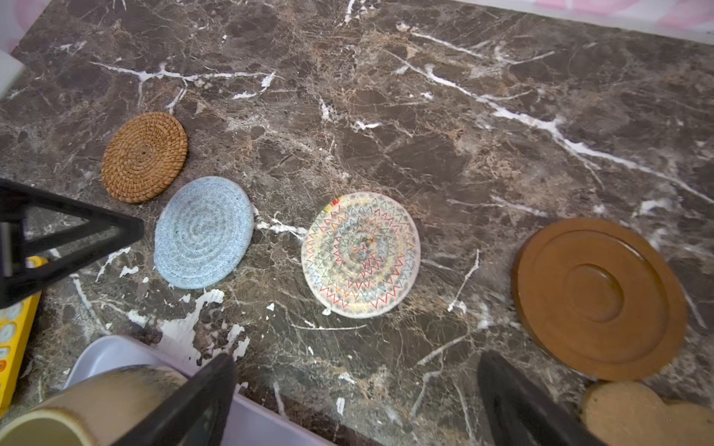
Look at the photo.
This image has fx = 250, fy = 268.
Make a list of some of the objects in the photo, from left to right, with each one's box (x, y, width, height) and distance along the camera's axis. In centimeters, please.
- beige ceramic mug: [0, 365, 187, 81], 14.3 cm
- lavender plastic tray: [64, 335, 268, 111], 20.4 cm
- cork coaster: [102, 112, 86, 91], 28.4 cm
- light blue woven coaster: [154, 177, 100, 112], 25.0 cm
- multicolored woven coaster: [302, 192, 118, 126], 22.1 cm
- brown wooden coaster: [512, 219, 175, 162], 19.0 cm

